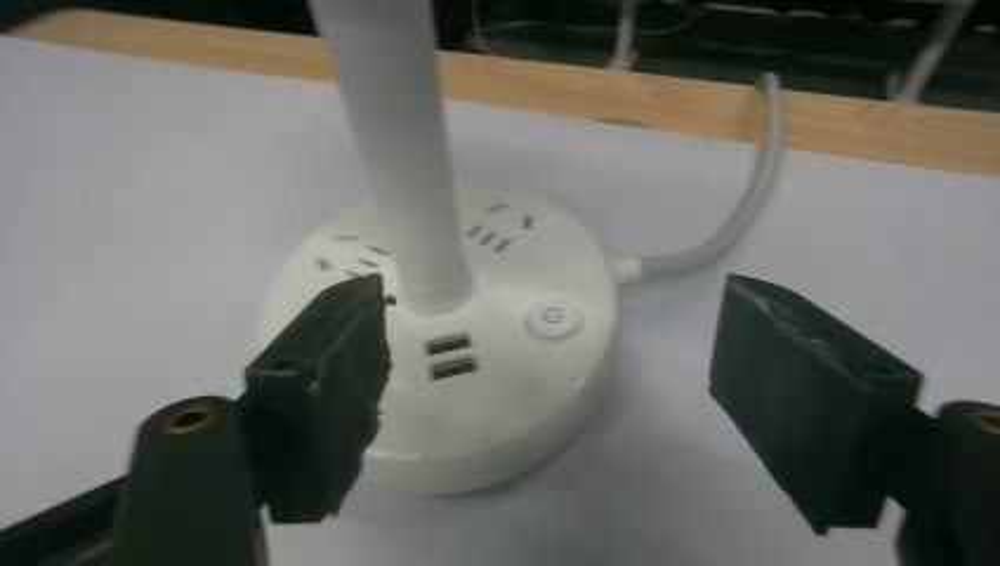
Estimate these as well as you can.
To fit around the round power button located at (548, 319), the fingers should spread 1.7 cm.
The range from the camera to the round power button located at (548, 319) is 15.7 cm.
